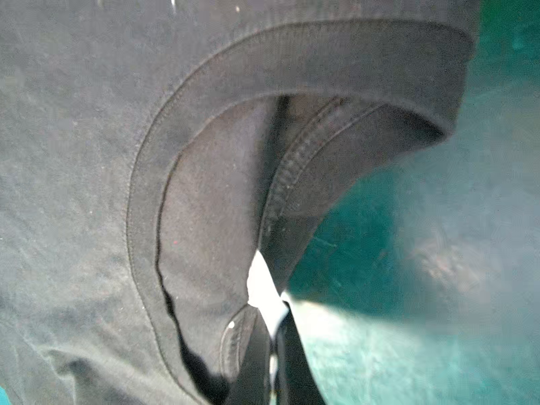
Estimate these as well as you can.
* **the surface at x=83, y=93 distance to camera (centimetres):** 9.5
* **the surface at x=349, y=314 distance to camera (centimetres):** 10.1
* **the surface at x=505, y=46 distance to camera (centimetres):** 6.6
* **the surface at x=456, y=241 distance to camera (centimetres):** 8.2
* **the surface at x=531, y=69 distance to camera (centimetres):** 6.5
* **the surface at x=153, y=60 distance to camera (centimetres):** 8.0
